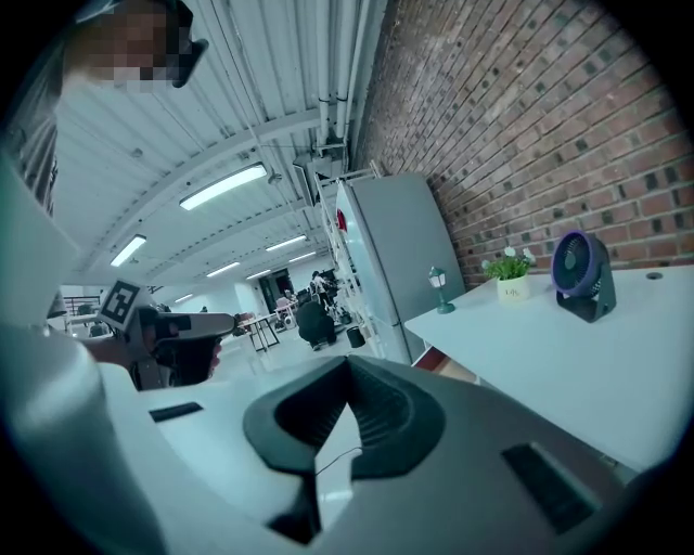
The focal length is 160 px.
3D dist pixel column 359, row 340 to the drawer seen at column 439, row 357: 1.7m
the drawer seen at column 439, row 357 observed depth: 0.6m
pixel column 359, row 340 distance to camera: 2.2m
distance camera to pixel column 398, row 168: 1.2m
